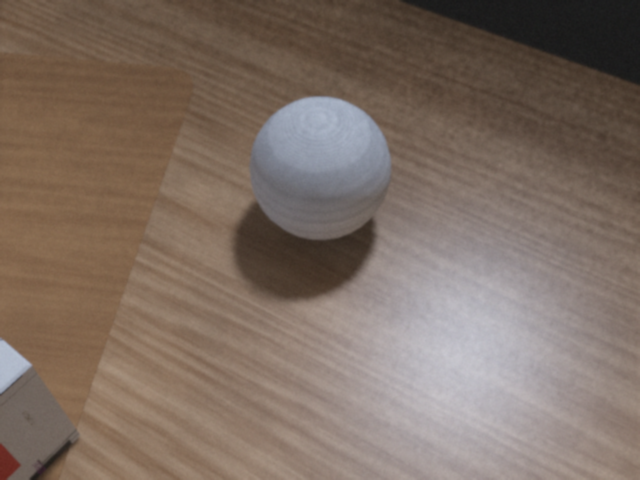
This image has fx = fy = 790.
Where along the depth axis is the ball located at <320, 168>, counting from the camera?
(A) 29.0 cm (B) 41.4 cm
A
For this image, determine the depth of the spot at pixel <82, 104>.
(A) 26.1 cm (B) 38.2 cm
B
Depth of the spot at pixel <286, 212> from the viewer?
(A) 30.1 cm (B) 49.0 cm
A
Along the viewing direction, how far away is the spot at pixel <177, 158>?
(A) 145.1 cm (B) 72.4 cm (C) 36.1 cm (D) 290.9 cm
C
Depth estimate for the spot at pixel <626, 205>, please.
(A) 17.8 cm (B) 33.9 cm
B
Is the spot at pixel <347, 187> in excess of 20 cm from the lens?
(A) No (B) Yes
B
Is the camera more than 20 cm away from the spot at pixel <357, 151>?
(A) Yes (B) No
A
